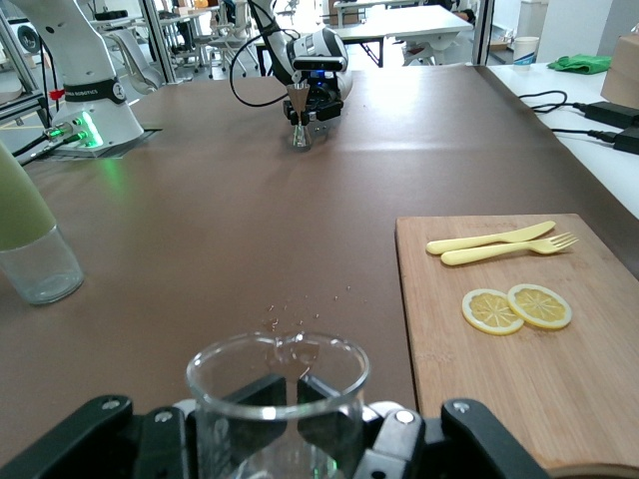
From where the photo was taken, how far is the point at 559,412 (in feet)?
0.951

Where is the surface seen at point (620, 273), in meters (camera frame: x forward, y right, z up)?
(0.409, 0.319, -0.035)

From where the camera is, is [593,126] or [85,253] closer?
[85,253]

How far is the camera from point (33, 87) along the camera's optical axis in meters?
1.639

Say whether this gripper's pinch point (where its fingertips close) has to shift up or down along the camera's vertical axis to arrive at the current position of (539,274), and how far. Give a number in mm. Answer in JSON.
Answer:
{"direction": "up", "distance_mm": 23}

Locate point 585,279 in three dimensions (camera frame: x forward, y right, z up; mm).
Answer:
(405, 279, -41)

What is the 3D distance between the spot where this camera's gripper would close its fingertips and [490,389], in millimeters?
216

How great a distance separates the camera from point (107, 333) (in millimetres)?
421

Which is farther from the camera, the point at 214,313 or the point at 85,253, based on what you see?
the point at 85,253

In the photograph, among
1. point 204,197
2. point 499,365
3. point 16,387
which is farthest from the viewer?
point 204,197

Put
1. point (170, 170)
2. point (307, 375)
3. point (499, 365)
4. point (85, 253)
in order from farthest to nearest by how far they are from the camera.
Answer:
point (170, 170) → point (85, 253) → point (499, 365) → point (307, 375)

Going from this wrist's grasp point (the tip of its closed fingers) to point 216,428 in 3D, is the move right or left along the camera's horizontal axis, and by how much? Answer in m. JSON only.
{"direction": "left", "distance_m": 0.019}

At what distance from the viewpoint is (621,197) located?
1.868ft

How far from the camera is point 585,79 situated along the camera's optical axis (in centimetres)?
112.6

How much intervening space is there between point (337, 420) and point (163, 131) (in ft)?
3.479

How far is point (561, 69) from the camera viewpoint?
1.224 m

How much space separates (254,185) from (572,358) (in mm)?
542

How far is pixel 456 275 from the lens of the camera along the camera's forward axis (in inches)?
16.77

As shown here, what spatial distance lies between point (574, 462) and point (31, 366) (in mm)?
487

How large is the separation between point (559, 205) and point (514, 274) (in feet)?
0.718

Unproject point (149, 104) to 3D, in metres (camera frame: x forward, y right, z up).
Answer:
(1.277, -0.575, 0.457)

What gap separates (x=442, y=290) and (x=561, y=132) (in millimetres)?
606

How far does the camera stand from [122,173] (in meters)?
0.799

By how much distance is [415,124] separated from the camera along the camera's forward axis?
2.959ft

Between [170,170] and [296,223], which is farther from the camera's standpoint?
[170,170]

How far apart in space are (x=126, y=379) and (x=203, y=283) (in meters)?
0.143

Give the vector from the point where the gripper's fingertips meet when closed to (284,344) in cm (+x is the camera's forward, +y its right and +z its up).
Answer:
(5.4, -1.1, 0.1)
